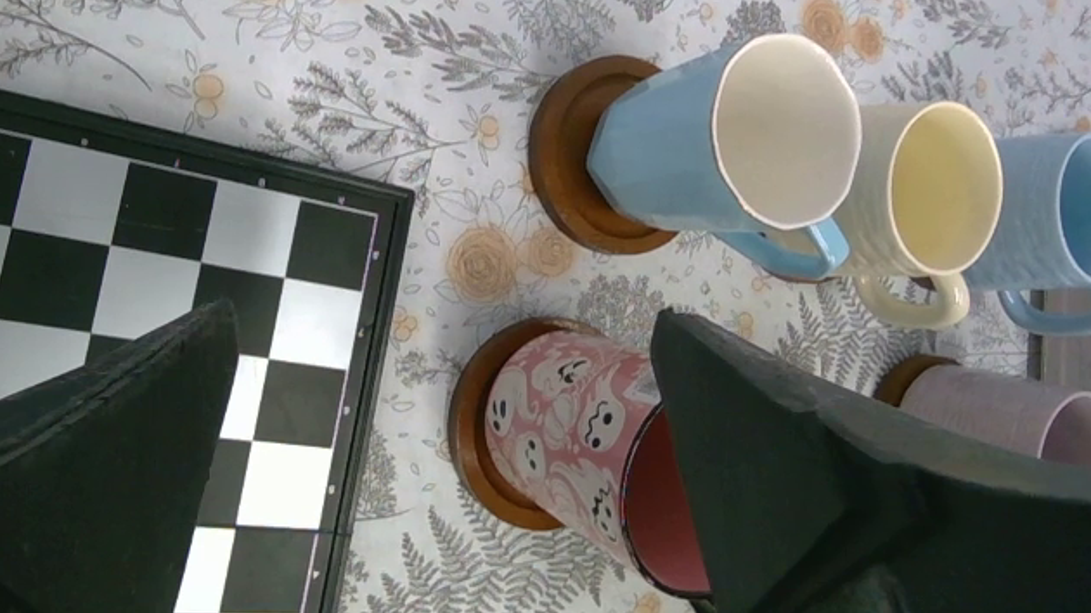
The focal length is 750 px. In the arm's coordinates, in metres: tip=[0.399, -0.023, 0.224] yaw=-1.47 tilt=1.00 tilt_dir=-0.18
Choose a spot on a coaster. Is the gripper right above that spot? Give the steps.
Coaster: pixel (593, 85)
Where the gripper would land: (278, 306)
Gap right in the picture ≈ 0.165 m
Gap up in the picture ≈ 0.117 m
Picture right, in the arm's axes = (cos(yaw), sin(yaw)) = (cos(-1.47), sin(-1.47)) = (0.101, -0.995)
Picture up, in the arm's axes = (-sin(yaw), cos(yaw)) = (0.995, 0.101)
Move = gap right * picture right + gap up * picture up = 0.165 * (0.101, -0.995) + 0.117 * (0.995, 0.101) = (0.133, -0.152) m
Goal = tip + move = (0.399, -0.023) + (0.133, -0.152) = (0.532, -0.175) m
Distance to move = sqrt(0.133^2 + (-0.152)^2) = 0.202 m
Lined up (within 0.02 m)? 0.202 >= 0.02, so no
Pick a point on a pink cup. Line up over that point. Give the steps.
Pink cup: pixel (579, 437)
Where the gripper would land: (278, 306)
Gap right in the picture ≈ 0.107 m
Gap up in the picture ≈ -0.051 m
Picture right, in the arm's axes = (cos(yaw), sin(yaw)) = (cos(-1.47), sin(-1.47)) = (0.101, -0.995)
Picture up, in the arm's axes = (-sin(yaw), cos(yaw)) = (0.995, 0.101)
Move = gap right * picture right + gap up * picture up = 0.107 * (0.101, -0.995) + (-0.051) * (0.995, 0.101) = (-0.040, -0.112) m
Goal = tip + move = (0.399, -0.023) + (-0.040, -0.112) = (0.359, -0.135) m
Distance to move = sqrt((-0.040)^2 + (-0.112)^2) = 0.119 m
Lined up before moving (within 0.02 m)? 0.119 >= 0.02, so no
